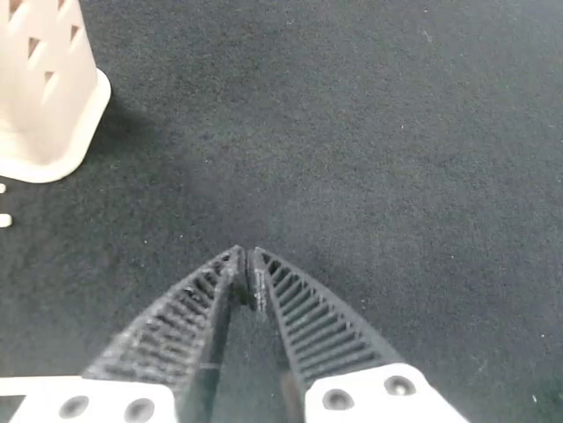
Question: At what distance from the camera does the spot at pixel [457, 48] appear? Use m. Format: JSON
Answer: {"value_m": 0.268}

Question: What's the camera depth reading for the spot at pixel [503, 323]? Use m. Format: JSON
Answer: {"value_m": 0.188}

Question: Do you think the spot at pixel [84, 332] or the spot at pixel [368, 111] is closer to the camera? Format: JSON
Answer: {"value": "spot at pixel [84, 332]"}

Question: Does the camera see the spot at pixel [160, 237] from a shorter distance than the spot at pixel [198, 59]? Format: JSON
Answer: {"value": true}

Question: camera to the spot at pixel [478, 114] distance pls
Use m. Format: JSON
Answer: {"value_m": 0.244}

